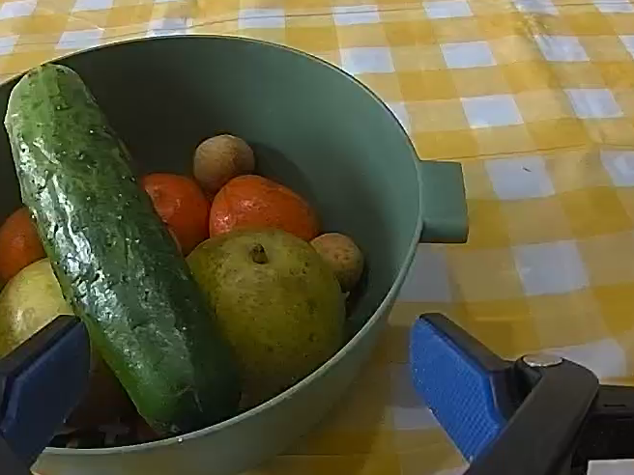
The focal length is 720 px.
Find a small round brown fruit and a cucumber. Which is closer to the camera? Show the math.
Small round brown fruit: pixel (221, 158), depth ≈ 30.9 cm
Cucumber: pixel (119, 263), depth ≈ 20.4 cm
Depths: 20.4 < 30.9
Answer: cucumber
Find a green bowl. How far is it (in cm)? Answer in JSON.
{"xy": [318, 127], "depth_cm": 29.5}
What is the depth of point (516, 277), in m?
0.29
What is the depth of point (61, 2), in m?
0.53
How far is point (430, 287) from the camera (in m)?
0.29
